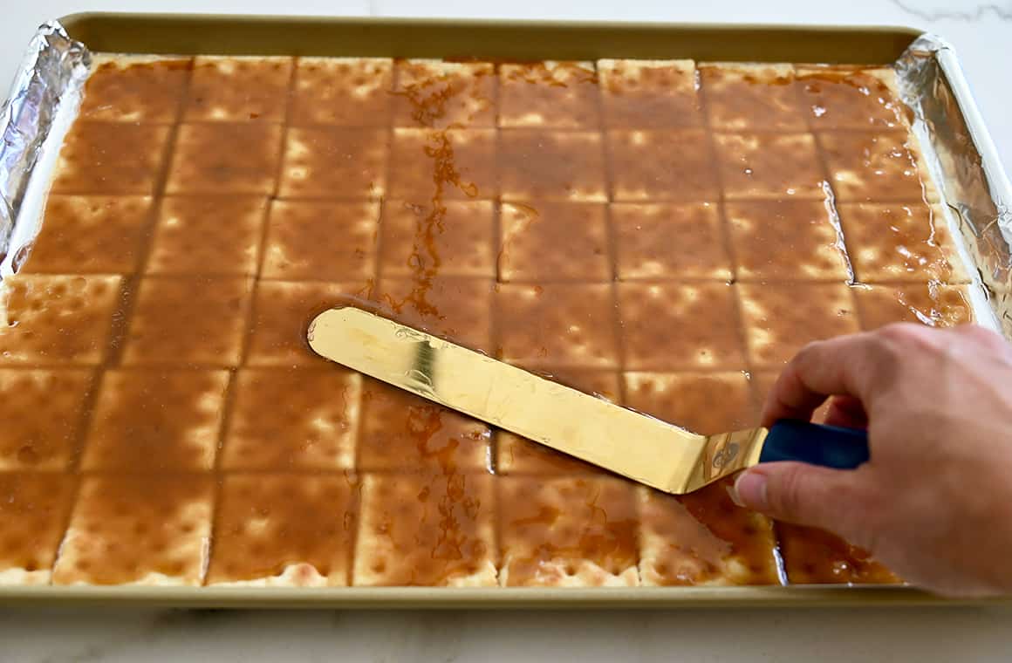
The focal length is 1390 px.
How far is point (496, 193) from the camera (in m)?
0.626
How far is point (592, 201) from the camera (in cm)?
62.5
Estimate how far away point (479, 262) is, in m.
0.602
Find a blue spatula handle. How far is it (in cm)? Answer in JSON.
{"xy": [816, 444], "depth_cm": 49.0}
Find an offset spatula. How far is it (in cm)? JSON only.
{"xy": [567, 408], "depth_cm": 55.1}
